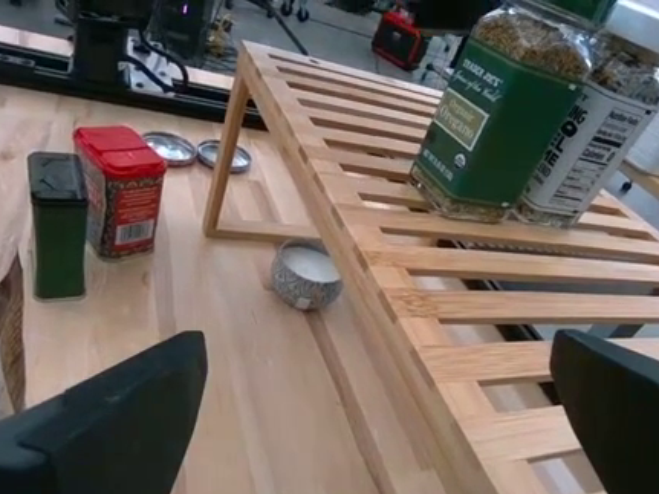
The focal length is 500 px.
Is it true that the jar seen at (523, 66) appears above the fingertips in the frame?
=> yes
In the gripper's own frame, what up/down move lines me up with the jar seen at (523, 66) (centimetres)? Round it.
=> 6 up
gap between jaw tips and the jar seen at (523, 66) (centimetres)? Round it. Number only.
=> 15
